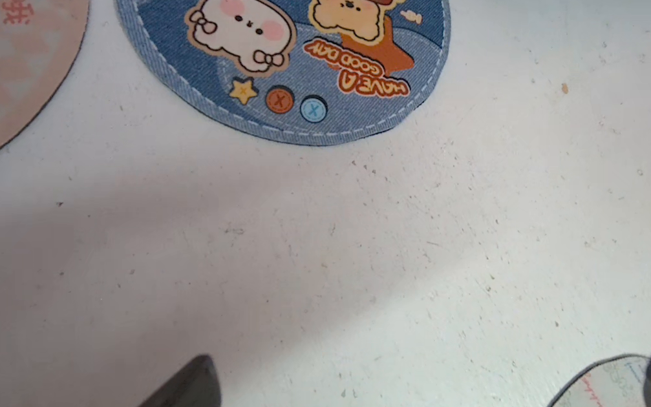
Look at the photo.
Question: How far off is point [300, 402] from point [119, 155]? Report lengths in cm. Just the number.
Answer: 12.4

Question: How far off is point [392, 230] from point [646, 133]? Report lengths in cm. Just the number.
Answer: 21.2

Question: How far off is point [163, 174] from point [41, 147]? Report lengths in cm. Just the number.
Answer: 4.5

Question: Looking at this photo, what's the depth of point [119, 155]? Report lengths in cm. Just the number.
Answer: 21.1

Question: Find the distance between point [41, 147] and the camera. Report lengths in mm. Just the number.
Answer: 207

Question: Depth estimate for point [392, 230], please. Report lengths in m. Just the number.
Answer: 0.223

